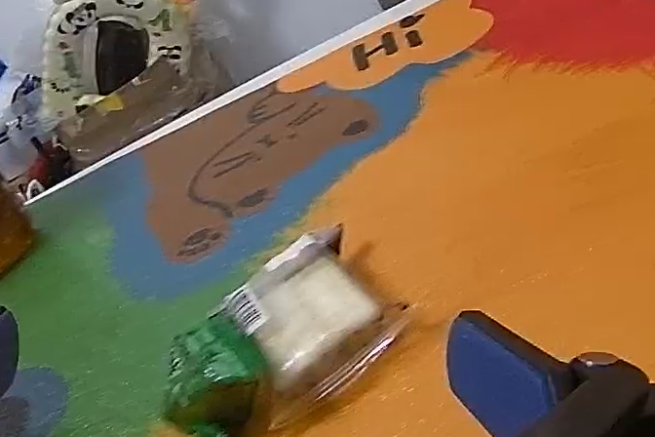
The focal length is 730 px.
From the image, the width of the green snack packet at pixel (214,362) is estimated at 3.8 centimeters.
